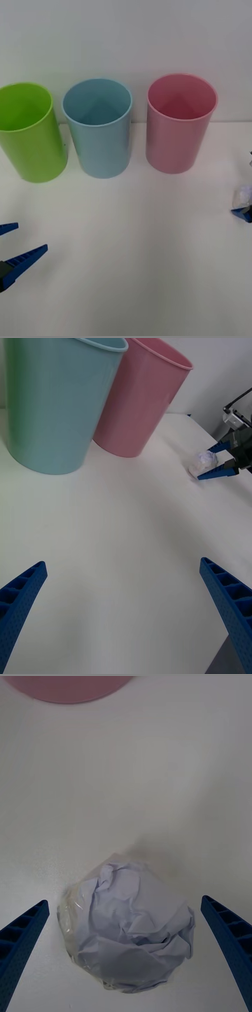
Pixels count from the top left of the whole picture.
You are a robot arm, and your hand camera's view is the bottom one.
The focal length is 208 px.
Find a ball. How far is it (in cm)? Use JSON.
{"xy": [129, 928], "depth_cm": 8.9}
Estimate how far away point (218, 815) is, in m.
0.17
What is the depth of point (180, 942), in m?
0.10
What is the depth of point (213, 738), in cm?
17.8
